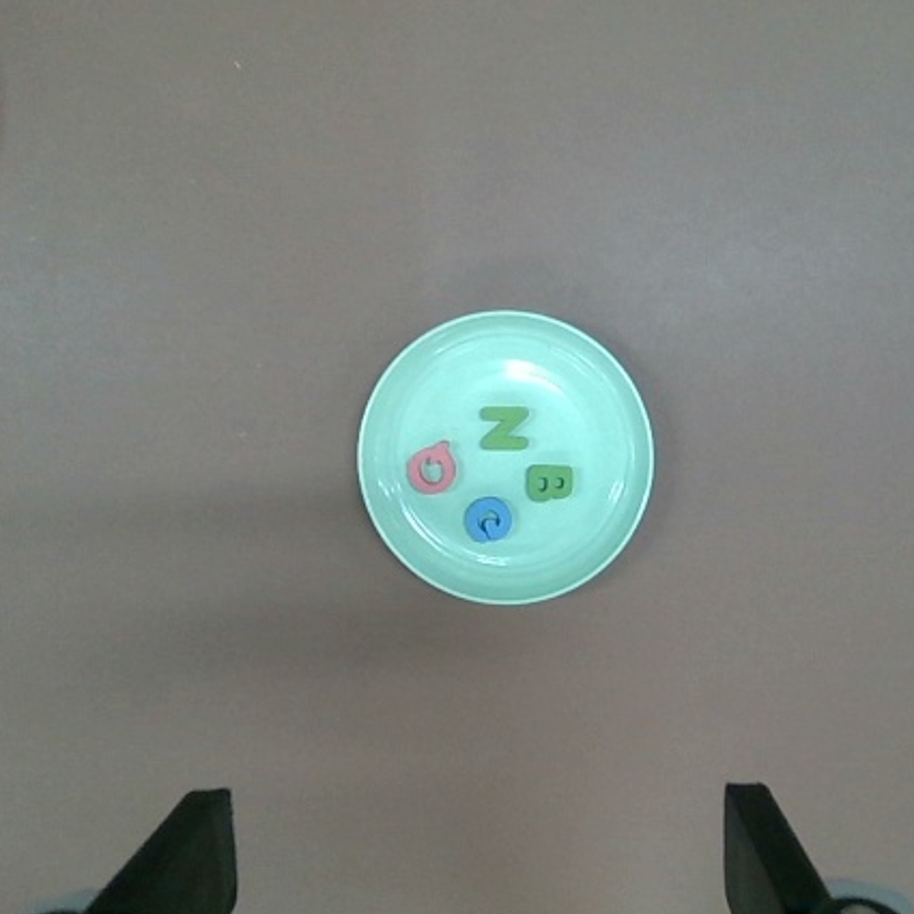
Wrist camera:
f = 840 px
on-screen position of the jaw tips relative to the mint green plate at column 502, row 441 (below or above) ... Below.
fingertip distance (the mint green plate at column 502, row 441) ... 0.43 meters.
